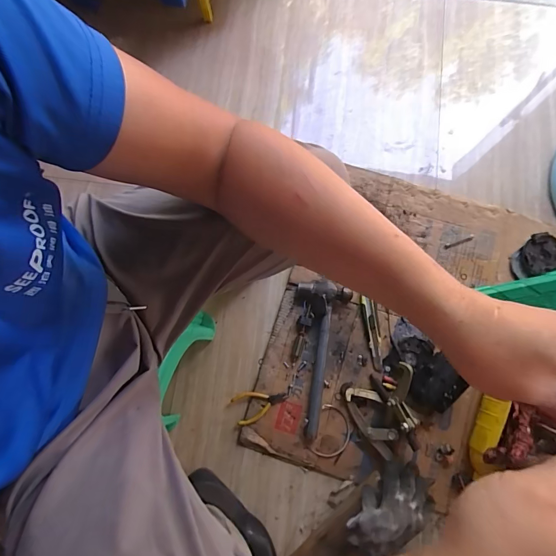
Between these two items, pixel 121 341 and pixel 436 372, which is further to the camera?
pixel 436 372

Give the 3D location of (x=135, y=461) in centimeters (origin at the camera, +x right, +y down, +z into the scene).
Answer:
(-16.1, 20.8, 41.1)

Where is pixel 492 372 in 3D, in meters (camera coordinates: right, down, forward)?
(0.134, 0.060, 0.228)

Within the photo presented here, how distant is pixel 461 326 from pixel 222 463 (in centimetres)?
69.7

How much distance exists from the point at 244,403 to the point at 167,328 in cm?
36.3

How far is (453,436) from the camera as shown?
2.553ft

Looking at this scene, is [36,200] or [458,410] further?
[458,410]

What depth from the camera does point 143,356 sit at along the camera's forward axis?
45.7 centimetres

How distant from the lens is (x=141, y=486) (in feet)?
1.29

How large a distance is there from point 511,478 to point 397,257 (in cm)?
14.6

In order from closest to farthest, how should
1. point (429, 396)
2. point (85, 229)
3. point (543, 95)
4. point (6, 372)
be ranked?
point (6, 372) → point (85, 229) → point (429, 396) → point (543, 95)

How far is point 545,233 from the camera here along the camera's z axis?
84.3 cm

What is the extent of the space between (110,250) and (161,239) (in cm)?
7.5

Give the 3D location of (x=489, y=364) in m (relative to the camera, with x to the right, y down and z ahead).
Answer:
(0.132, 0.054, 0.227)

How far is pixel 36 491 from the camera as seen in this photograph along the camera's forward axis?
0.37 metres

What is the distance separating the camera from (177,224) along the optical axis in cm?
40.4

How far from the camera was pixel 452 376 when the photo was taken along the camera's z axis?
740 millimetres

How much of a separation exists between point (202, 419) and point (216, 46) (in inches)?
41.10

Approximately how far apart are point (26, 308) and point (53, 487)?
0.21 m

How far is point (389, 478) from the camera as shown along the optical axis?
0.70 m

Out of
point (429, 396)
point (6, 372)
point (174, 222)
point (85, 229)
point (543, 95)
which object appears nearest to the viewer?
point (6, 372)

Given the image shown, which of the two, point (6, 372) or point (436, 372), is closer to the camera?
point (6, 372)

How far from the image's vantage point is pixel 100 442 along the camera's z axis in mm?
416
